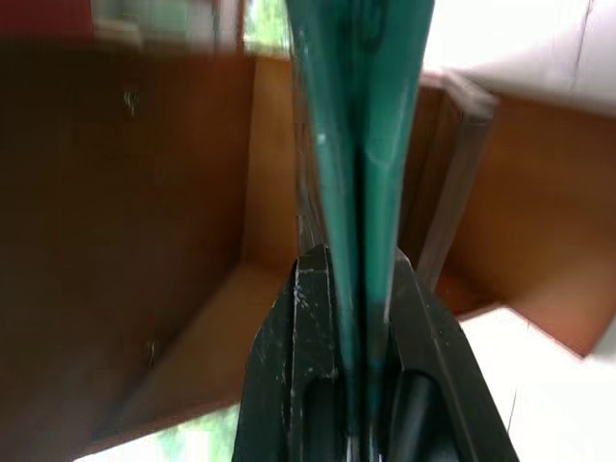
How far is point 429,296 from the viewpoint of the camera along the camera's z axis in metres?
0.071

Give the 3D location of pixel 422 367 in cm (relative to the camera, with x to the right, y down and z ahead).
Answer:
(1.8, 2.1, 5.9)

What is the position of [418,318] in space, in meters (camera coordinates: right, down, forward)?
(0.019, 0.015, 0.066)

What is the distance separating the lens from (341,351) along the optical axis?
0.066 metres

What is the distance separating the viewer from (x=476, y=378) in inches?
2.40

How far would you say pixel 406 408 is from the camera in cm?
6.2

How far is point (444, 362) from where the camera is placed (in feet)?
0.199

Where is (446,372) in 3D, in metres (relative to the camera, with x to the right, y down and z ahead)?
(0.022, 0.022, 0.060)

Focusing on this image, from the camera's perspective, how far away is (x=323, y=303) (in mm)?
69

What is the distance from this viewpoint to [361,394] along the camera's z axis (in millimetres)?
68

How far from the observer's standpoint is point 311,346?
62mm

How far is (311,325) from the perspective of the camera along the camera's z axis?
0.066 metres
